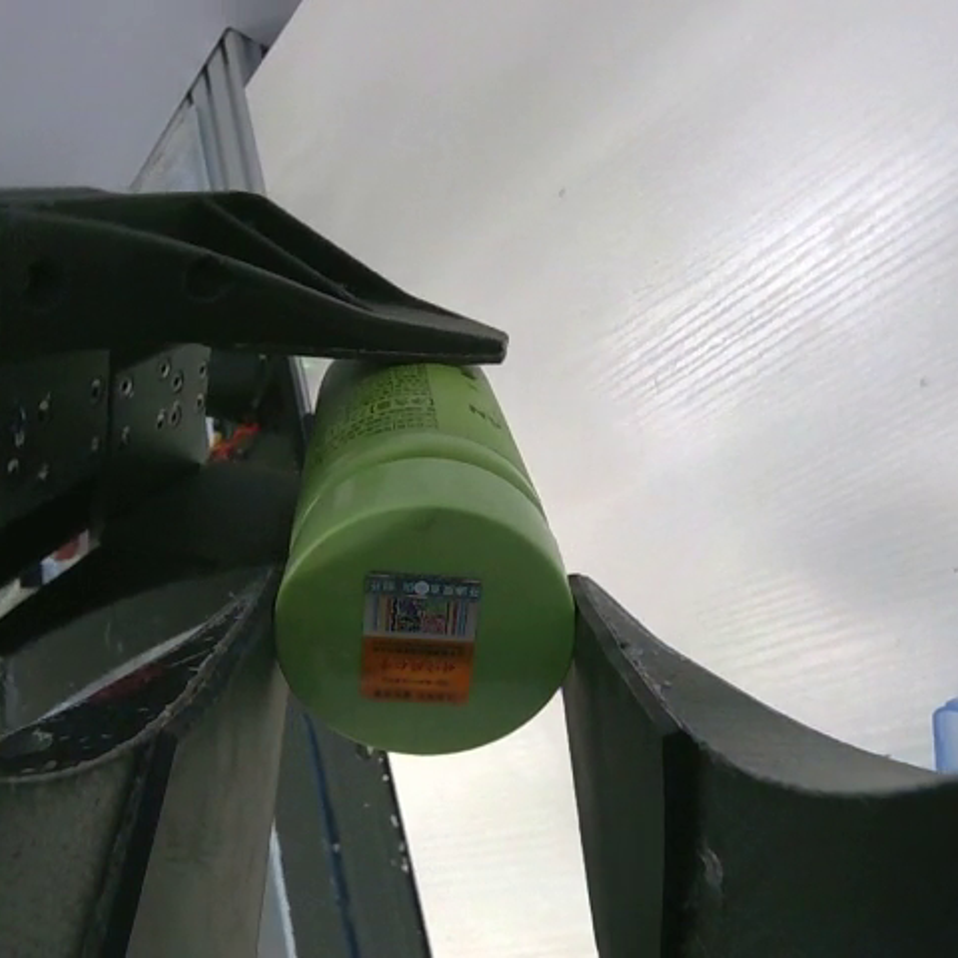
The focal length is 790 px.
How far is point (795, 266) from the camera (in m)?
0.286
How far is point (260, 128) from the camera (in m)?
0.585
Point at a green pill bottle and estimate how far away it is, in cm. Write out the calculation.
Location: (424, 603)
Edges: (290, 553), (561, 565)
Apparent size = √((561 - 290)² + (565 - 553)²) = 271 px
True size ≈ 4.2 cm
Distance = focal length × true size / apparent size = 790 × 4.2 / 271 = 12.2 cm
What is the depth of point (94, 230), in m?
0.126
